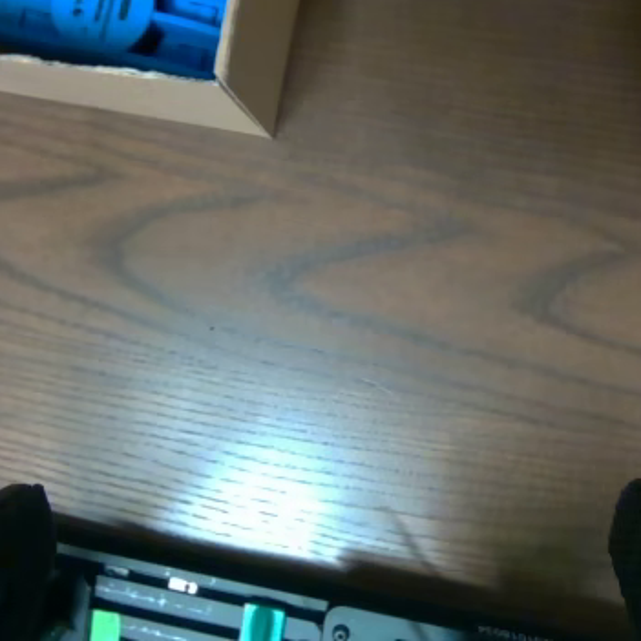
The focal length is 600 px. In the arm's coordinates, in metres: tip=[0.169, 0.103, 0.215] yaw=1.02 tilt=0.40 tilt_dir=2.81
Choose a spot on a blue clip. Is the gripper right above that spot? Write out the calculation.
Blue clip: pixel (132, 26)
Spot straight below the gripper: (367, 360)
Error right in the picture ≈ -0.118 m
Error up in the picture ≈ 0.168 m
Picture right, in the arm's axes = (cos(yaw), sin(yaw)) = (cos(1.02), sin(1.02)) = (0.523, 0.852)
Picture up, in the arm's axes = (-sin(yaw), cos(yaw)) = (-0.852, 0.523)
Move = error right × picture right + error up × picture up = -0.118 × (0.523, 0.852) + 0.168 × (-0.852, 0.523) = (-0.205, -0.013) m
New position = tip + move = (0.169, 0.103) + (-0.205, -0.013) = (-0.036, 0.090) m
Distance to move = √((-0.205)² + (-0.013)²) = 0.205 m
Lined up (within 0.02 m)? 0.205 ≥ 0.02, so no
